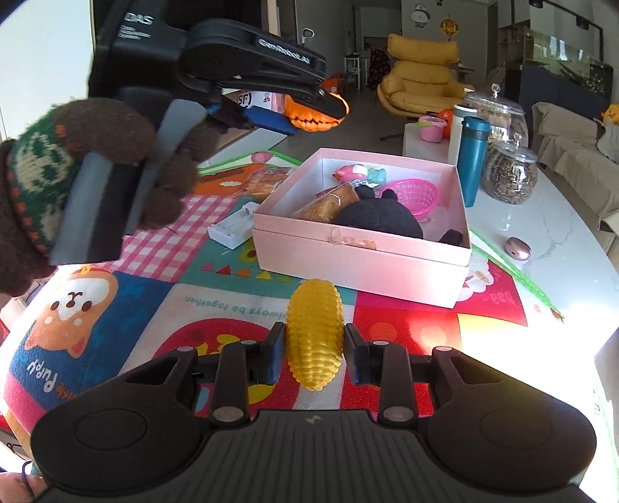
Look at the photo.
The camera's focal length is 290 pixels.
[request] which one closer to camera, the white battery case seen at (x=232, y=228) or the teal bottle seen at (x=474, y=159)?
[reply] the white battery case
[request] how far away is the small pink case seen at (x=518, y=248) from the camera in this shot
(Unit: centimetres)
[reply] 45.7cm
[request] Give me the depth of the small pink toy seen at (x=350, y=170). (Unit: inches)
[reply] 14.0in
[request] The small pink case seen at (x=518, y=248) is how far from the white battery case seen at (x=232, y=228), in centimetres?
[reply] 51.1cm
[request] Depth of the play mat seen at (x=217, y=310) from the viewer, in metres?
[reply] 0.259m
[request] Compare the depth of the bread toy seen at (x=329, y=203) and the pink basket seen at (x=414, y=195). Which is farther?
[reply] the pink basket
